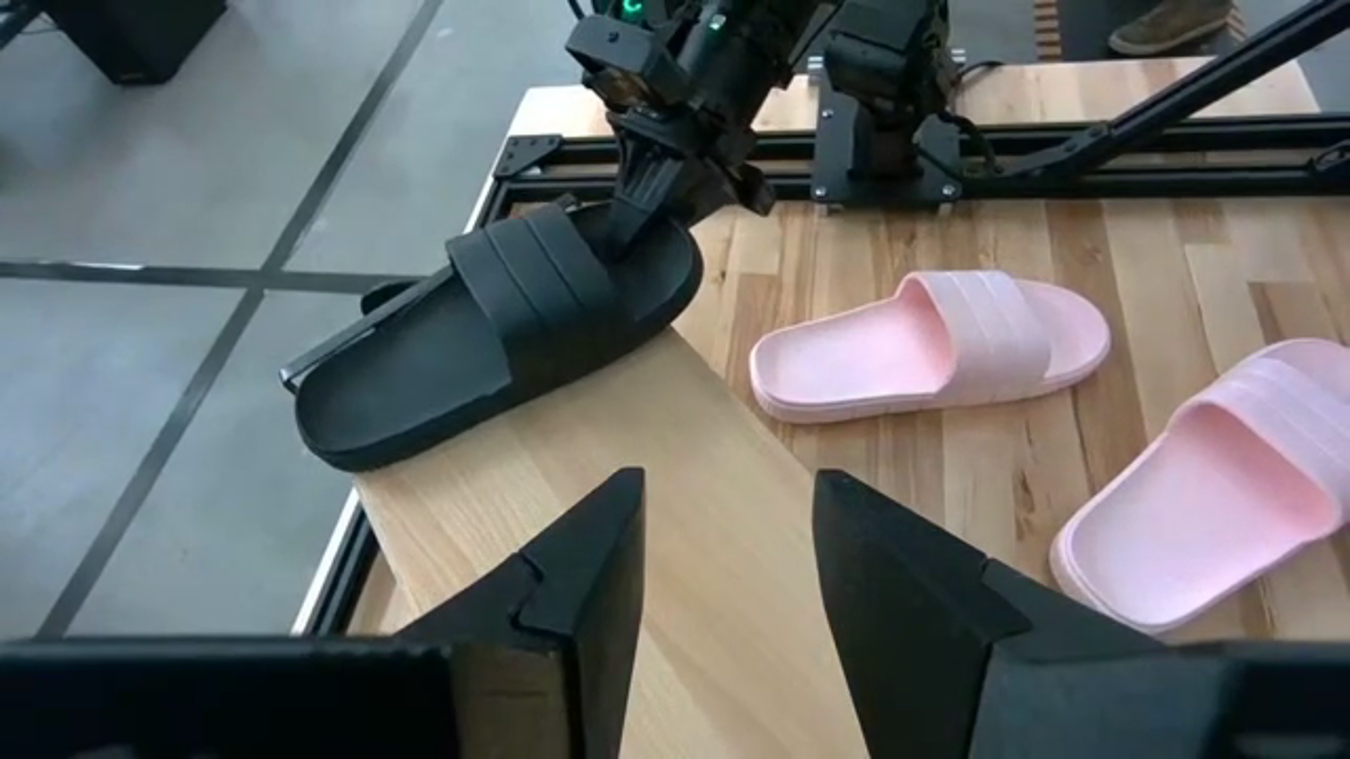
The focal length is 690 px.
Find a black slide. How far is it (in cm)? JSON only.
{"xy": [475, 338], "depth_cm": 37.5}
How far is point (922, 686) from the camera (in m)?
0.070
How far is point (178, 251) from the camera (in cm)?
222.9
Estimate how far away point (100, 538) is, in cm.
166.1
